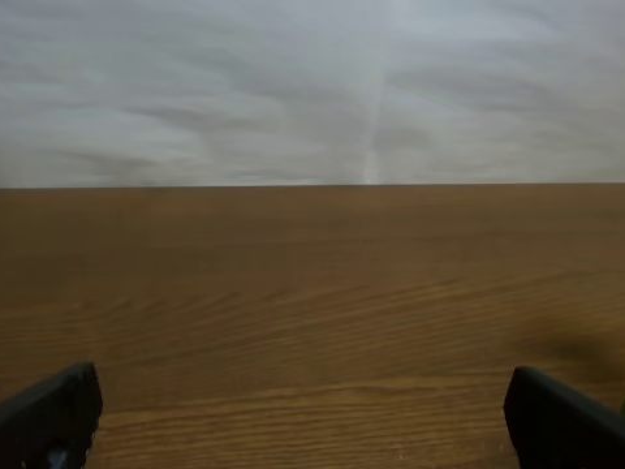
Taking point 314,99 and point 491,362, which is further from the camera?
point 314,99

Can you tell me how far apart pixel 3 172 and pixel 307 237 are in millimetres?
423

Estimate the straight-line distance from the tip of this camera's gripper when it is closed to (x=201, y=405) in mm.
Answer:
230

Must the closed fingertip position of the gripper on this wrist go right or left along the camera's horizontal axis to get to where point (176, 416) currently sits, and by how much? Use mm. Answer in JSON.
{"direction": "left", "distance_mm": 91}

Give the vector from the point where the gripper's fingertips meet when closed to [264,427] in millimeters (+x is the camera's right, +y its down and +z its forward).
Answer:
(-29, 96, 189)

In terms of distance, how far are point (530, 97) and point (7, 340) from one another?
0.749 m

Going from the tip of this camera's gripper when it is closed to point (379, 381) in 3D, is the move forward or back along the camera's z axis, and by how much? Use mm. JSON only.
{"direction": "forward", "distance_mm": 235}

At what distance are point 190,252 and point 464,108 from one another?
46.9 centimetres

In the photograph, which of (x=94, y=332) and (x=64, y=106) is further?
(x=64, y=106)

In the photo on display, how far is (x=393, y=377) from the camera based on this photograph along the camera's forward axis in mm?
337

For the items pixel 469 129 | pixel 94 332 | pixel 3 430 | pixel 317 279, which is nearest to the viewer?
pixel 3 430

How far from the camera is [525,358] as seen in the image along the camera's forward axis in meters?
0.368

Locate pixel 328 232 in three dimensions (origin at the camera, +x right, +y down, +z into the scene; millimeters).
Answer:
(20, -2, 536)

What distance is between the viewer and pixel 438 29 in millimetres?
592

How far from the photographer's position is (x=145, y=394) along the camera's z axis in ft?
0.980

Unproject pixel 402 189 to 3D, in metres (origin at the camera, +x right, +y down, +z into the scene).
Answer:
(0.146, -0.073, 0.690)

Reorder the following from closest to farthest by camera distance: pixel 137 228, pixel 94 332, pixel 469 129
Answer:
1. pixel 94 332
2. pixel 137 228
3. pixel 469 129

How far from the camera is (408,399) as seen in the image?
31.8 cm

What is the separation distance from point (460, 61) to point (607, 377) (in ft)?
1.496

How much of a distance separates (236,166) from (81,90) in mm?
223

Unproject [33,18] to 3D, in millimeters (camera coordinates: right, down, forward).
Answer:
(-328, -253, 481)

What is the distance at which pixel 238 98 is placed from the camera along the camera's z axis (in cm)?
57.9

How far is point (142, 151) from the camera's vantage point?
0.585 meters

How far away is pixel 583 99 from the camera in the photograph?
0.700 metres

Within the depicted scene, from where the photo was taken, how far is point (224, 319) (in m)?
0.376

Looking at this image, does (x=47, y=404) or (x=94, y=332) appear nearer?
(x=47, y=404)

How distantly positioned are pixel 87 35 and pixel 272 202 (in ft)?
1.013
